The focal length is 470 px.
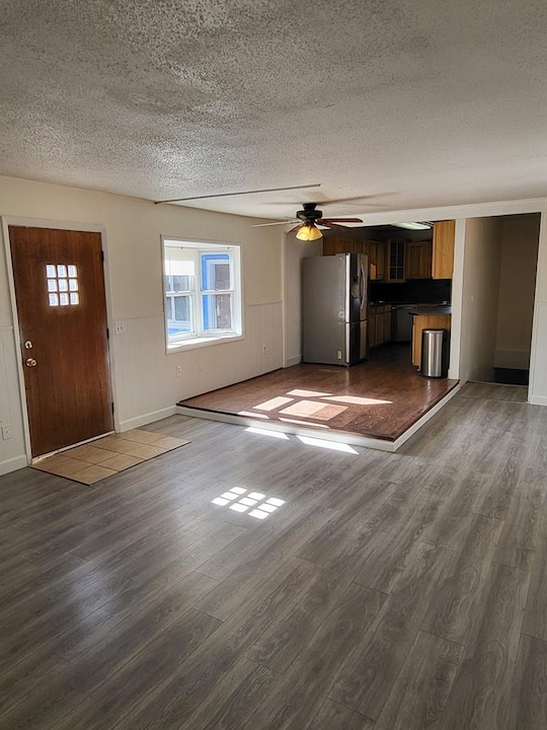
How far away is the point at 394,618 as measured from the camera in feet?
7.53

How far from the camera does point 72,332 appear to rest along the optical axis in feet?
14.9

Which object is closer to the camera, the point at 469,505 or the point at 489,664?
the point at 489,664

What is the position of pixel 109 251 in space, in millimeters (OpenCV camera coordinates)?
(-1678, -1157, 4836)

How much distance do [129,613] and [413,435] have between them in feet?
10.9

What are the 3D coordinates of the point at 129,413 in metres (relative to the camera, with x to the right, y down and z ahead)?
(-1.60, 0.53, 5.21)

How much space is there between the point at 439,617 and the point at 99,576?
1.81 meters

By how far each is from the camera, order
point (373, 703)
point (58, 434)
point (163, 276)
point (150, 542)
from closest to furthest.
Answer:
point (373, 703)
point (150, 542)
point (58, 434)
point (163, 276)

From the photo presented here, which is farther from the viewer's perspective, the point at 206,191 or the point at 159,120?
the point at 206,191

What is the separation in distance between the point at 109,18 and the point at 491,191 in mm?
4653

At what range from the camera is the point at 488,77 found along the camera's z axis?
6.95ft

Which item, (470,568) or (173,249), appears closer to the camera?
(470,568)

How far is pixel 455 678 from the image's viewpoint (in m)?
1.96

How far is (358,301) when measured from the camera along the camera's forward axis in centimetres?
798

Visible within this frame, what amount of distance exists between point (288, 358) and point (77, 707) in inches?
256

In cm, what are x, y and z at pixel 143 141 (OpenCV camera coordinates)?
(-81, -139, 294)

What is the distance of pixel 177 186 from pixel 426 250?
22.3 feet

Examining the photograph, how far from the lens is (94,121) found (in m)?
2.55

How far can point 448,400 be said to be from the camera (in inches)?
242

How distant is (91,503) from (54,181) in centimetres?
278

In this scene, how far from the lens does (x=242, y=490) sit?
3.71 m

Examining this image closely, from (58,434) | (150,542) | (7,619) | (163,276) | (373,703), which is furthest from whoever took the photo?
(163,276)

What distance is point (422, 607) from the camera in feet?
7.77
